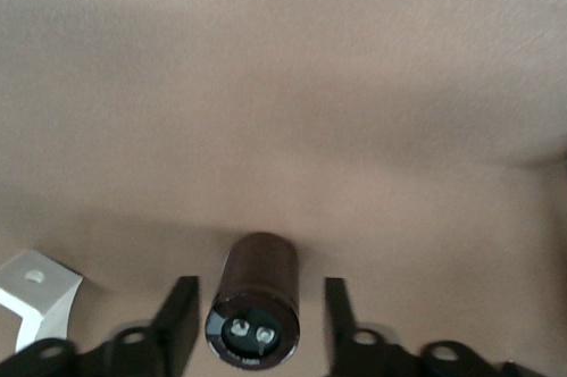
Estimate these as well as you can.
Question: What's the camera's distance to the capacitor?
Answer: 13 cm.

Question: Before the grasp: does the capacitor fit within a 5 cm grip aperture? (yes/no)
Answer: Yes.

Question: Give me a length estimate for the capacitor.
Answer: 5 cm.

